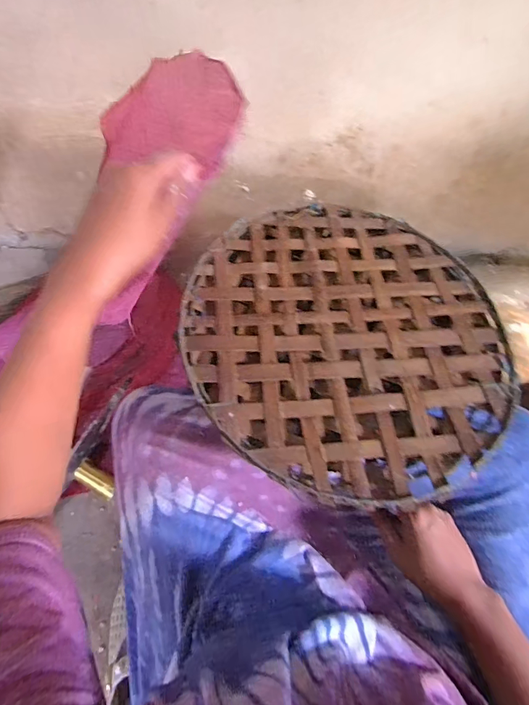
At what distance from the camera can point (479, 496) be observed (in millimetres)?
518

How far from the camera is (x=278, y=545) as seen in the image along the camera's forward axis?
52.2 centimetres

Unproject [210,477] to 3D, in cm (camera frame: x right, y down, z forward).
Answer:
(-7.4, 15.5, 54.3)

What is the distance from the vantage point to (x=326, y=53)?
0.514m

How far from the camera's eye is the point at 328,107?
0.588m

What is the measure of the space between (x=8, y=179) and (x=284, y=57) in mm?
605

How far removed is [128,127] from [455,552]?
25.08 inches

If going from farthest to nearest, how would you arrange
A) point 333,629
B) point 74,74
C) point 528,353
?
point 528,353
point 74,74
point 333,629

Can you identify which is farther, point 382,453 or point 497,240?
point 497,240

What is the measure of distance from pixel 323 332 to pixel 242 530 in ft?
0.888

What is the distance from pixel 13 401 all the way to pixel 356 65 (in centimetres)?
62.8

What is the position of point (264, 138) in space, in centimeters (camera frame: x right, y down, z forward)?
(-0.1, -39.0, 63.6)

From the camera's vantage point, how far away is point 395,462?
0.451m

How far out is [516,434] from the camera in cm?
54.1

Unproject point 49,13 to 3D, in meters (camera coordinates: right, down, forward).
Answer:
(-0.307, -0.482, 0.453)

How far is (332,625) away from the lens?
1.384 ft

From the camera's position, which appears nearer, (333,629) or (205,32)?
(333,629)

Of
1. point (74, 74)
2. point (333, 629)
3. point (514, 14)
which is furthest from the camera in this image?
point (74, 74)

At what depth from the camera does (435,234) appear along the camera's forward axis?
85.9 centimetres

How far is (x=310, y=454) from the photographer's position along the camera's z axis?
0.447m

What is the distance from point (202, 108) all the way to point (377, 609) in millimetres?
580

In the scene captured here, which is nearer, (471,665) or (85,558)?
(471,665)

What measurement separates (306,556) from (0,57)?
32.84 inches
